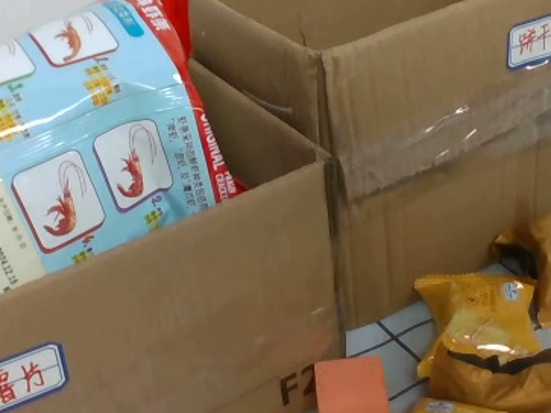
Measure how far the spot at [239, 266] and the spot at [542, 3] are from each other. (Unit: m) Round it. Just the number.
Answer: 0.22
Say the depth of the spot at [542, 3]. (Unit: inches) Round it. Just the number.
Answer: 20
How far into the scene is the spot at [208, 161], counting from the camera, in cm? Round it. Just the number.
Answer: 43
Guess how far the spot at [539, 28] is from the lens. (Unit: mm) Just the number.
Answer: 502
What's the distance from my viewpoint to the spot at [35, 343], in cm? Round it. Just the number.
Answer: 39
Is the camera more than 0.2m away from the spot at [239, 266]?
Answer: Yep.
